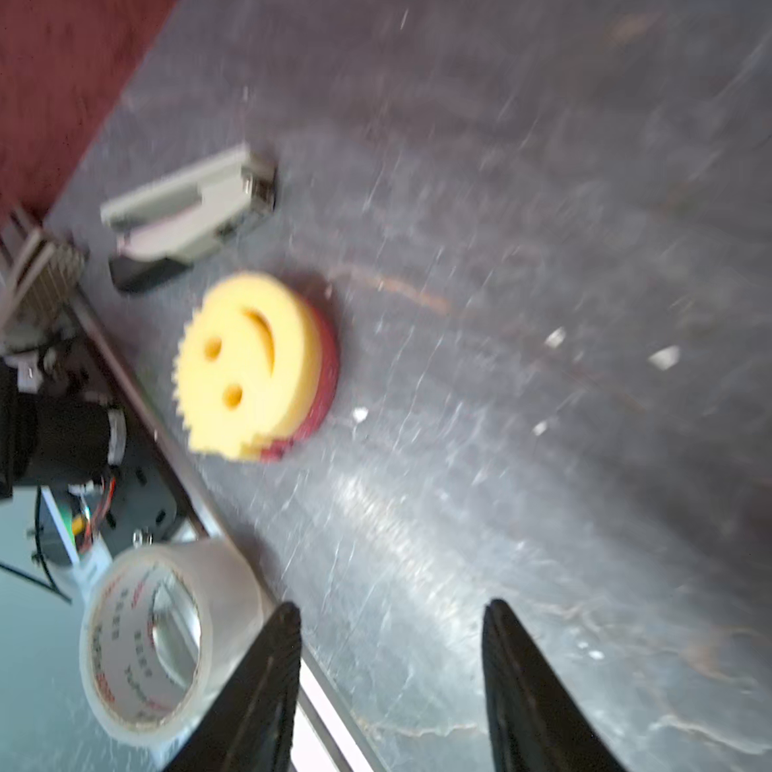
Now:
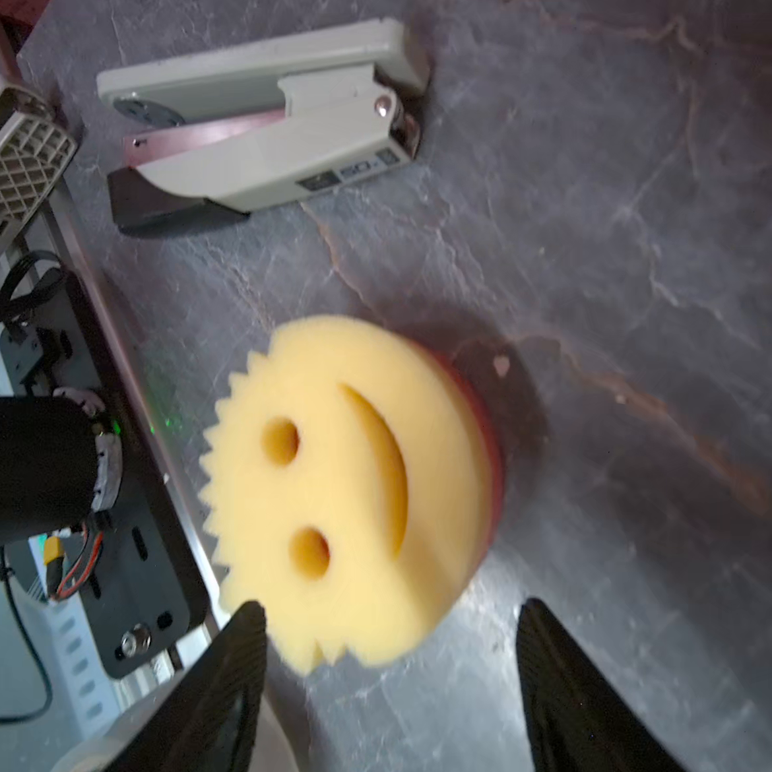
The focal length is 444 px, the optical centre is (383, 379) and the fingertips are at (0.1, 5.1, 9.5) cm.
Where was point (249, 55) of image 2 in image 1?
[180, 178]
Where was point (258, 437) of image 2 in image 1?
[201, 352]
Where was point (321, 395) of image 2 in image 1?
[230, 317]
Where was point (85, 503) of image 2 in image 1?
[103, 457]
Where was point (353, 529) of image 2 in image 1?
[251, 375]
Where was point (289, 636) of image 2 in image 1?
[226, 443]
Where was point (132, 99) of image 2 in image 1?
[120, 220]
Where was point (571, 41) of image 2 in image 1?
[332, 139]
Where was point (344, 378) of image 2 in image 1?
[241, 304]
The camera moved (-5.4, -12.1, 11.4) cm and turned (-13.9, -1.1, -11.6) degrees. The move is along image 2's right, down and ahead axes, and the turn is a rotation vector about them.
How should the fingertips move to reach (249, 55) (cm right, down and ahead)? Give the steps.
Match in image 1: (180, 178)
Lens distortion: small, but non-square pixels can throw off triangulation
Depth ≈ 16.2 cm
Right of the camera ≈ -4.9 cm
Down from the camera ≈ -11.0 cm
Offset = (right, down, depth) - fingertips = (-4.9, -11.0, 16.2) - (0.1, 5.1, 9.5) = (-5.0, -16.1, 6.7) cm
Is that point where the fingertips would close? no
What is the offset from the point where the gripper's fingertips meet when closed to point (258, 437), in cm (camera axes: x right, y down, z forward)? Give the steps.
Match in image 1: (201, 352)
Lens distortion: small
With the camera's turn undone = (201, 352) rotated by (13.9, 1.1, 11.6) degrees = (222, 203)
Disparity in y = 203 - 437 = -234 px
Pixels from centre = 203 - 379 = -176 px
Depth = (focal length · move down - pixels from centre · move ahead) / disparity = (444 · (-12.1) - (-176) · 11.4) / (-234) = (-5372.4 - (-2006.4)) / (-234) = -3366 / (-234) = 14.4 cm
Right of the camera = (x - centre x) · depth / focal length = (258 - 383) · 14.4 / 444 = -4.1 cm
Down from the camera = (y - centre y) · depth / focal length = (437 - 379) · 14.4 / 444 = 1.9 cm
Offset = (right, down, depth) - fingertips = (-4.1, 1.9, 14.4) - (0.1, 5.1, 9.5) = (-4.2, -3.2, 4.9) cm
Is that point where the fingertips would close? no
